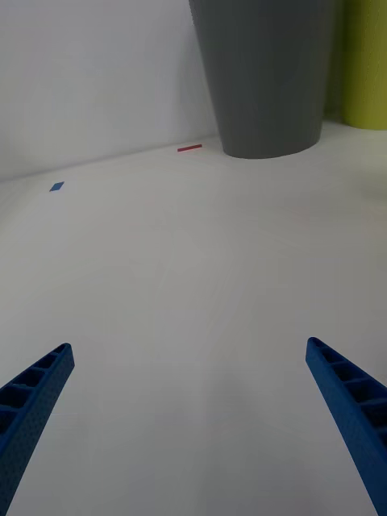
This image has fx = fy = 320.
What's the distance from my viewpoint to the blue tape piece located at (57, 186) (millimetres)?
Roughly 552 millimetres
